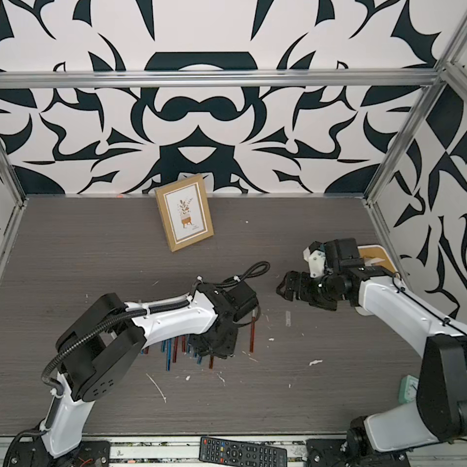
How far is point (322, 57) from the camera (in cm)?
92.0
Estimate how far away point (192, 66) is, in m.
0.936
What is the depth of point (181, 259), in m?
1.102
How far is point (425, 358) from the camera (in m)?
0.478
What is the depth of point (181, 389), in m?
0.854
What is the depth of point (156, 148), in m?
1.133
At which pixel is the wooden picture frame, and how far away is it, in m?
(183, 205), 1.058 m
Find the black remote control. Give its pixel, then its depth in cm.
(219, 450), 75.8 cm
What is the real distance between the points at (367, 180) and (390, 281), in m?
0.723
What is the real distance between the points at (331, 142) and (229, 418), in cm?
82.8
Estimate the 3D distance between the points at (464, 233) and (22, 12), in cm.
113.8
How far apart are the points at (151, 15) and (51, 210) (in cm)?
67.3
